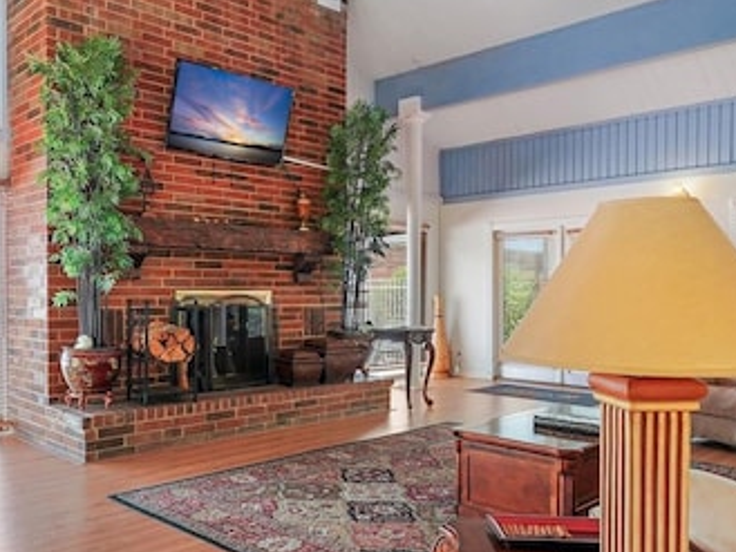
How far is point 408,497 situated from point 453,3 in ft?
16.0

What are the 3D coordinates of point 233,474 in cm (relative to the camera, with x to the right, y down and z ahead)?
(-75, 111, 381)

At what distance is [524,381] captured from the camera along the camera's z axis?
27.5 ft

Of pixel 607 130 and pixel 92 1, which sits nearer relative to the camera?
pixel 92 1

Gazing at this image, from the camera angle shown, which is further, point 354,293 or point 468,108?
point 468,108

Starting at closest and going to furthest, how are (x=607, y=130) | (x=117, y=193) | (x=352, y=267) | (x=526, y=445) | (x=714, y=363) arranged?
(x=714, y=363) → (x=526, y=445) → (x=117, y=193) → (x=352, y=267) → (x=607, y=130)

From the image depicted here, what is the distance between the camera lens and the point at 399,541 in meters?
2.93

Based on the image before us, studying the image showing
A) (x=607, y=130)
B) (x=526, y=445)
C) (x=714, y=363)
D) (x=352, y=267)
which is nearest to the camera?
(x=714, y=363)

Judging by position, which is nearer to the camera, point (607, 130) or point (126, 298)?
point (126, 298)

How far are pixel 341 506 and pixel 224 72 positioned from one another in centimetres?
345

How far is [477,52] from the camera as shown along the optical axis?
7.18 m

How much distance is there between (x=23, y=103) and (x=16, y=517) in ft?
9.74

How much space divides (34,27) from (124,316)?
6.70 ft

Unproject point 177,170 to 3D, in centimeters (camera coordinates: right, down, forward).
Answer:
(-142, -78, 509)

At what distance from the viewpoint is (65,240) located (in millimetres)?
4333

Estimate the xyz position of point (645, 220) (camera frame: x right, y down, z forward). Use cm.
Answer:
(47, -9, 128)

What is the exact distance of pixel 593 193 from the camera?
8.06m

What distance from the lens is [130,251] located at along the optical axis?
4.60 m

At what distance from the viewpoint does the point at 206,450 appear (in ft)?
14.3

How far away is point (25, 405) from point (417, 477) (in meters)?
2.71

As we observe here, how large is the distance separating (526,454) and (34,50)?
4.00 meters

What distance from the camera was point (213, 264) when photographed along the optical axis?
17.2ft

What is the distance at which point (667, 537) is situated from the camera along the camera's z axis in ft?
3.97
